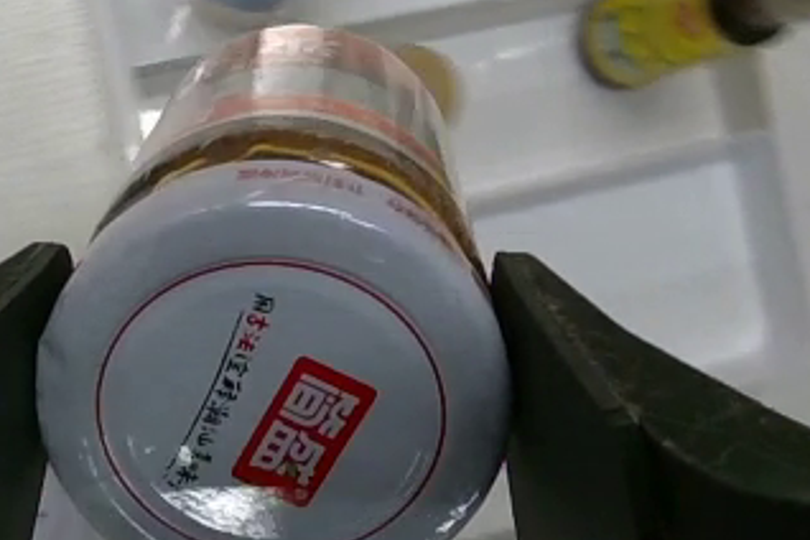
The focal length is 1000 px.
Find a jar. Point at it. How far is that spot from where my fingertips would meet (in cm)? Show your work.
Where the fingertips would meet: pixel (278, 272), depth ≈ 14.9 cm
Jar: pixel (273, 373), depth ≈ 12.4 cm
Ahead = object depth - fingertip depth = 12.4 - 14.9 = -2.5 cm
Right of the fingertips ≈ 0.0 cm
Down from the fingertips ≈ 1.0 cm
Distance = √(ahead² + right² + down²) = √((-2.5)² + 0.0² + 1.0²) = 2.7 cm
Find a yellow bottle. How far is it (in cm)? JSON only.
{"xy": [727, 3], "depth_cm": 34.2}
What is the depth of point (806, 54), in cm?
47.2
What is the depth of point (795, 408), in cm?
46.5
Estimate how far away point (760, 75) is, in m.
0.468
